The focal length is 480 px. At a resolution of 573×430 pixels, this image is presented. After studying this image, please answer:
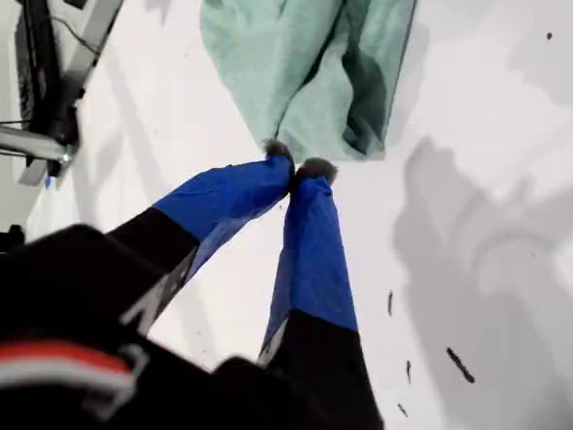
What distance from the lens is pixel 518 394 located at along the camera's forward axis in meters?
0.214

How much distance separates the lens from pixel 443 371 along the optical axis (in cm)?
24.2

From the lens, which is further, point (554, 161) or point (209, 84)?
point (209, 84)

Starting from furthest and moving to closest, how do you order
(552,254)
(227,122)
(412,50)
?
1. (227,122)
2. (412,50)
3. (552,254)

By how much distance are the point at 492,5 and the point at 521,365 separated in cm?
18.1

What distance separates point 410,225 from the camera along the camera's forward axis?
0.879 feet

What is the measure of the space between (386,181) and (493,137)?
0.219 feet

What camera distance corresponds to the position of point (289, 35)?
0.307 metres

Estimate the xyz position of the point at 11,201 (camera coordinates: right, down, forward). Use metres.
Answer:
(-0.743, -0.035, 1.315)

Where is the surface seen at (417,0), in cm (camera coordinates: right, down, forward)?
(7.9, -12.9, 29.0)

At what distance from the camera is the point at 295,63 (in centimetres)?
31.5

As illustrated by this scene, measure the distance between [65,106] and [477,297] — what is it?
0.855 m

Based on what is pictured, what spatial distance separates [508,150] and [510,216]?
32mm

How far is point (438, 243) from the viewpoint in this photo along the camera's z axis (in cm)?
25.3

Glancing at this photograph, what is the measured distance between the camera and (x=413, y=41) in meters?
0.288

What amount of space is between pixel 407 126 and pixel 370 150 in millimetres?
26

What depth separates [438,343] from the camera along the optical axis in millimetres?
245

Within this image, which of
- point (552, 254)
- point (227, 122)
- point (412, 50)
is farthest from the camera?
point (227, 122)

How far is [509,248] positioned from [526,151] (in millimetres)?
47

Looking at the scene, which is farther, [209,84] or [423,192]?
[209,84]

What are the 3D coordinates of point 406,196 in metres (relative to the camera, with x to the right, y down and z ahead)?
(0.069, -0.010, 0.274)

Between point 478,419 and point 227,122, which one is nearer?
point 478,419

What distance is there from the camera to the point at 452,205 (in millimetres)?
252
